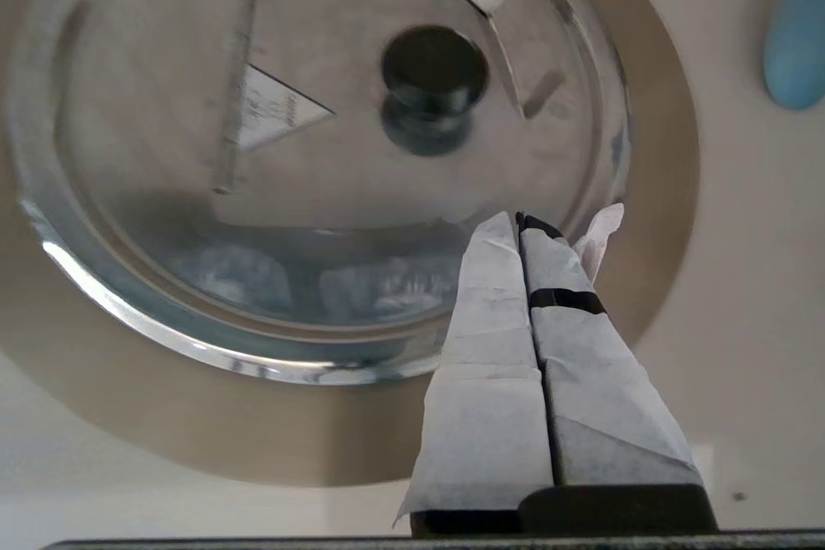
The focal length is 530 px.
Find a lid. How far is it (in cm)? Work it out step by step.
Position in the image: (316, 162)
Edge pixels: (15, 171), (628, 171)
Apparent size = 628 - 15 = 613 px
Actual size ≈ 23.5 cm
Depth = focal length · actual size / apparent size = 530 · 23.5 / 613 = 20.3 cm
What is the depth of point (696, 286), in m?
0.22
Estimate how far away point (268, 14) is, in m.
0.23
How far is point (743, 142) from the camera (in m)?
0.25
